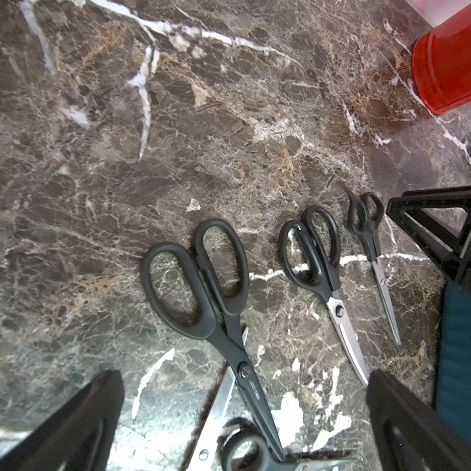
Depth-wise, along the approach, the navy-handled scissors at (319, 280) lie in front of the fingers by 11.7 centimetres.
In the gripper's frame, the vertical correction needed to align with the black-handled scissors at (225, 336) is 5.2 centimetres down.
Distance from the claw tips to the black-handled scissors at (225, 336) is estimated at 8.9 centimetres.
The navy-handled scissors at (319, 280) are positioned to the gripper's right.
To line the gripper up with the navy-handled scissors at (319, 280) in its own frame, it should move 6.3 centimetres right and 4.2 centimetres down.
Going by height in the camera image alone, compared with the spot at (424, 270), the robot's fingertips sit lower.
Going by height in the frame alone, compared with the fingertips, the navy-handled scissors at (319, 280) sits higher.
